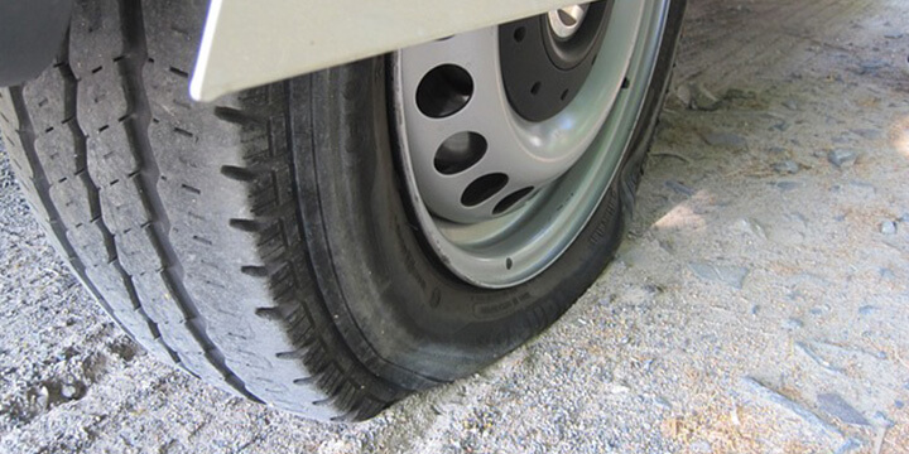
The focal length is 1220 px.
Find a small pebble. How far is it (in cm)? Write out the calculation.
Location: (721, 274)
Edge pixels: (688, 265), (746, 276)
Apparent span = sqrt((746 - 688)^2 + (276 - 265)^2) = 59 px
Physical span ≈ 5.7 cm
Depth = focal length * physical span / apparent span = 1220 * 5.7 / 59 = 117.9 cm
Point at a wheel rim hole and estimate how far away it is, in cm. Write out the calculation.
Location: (445, 91)
Edge pixels: (419, 109), (469, 73)
Apparent span = sqrt((469 - 419)^2 + (109 - 73)^2) = 62 px
Physical span ≈ 4.6 cm
Depth = focal length * physical span / apparent span = 1220 * 4.6 / 62 = 90.5 cm
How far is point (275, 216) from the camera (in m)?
0.81
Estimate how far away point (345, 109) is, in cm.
80.6
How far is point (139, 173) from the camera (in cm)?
80.7
